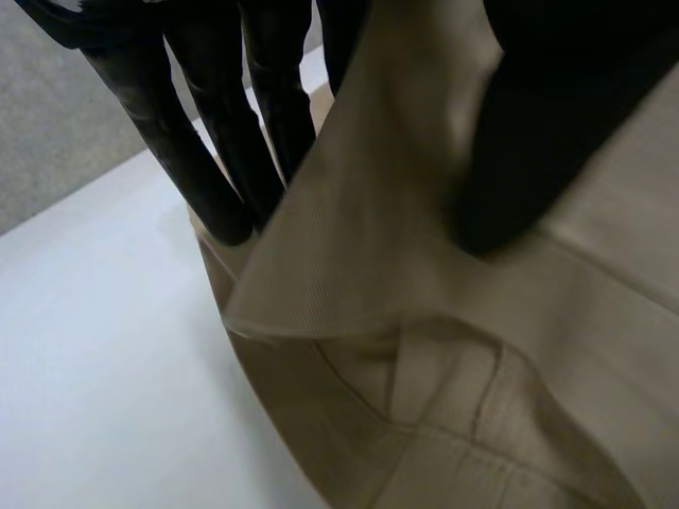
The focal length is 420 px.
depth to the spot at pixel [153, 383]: 29 cm
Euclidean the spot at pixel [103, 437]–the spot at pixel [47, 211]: 41 cm
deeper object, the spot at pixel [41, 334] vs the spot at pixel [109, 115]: The spot at pixel [109, 115]
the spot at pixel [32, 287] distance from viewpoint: 42 cm
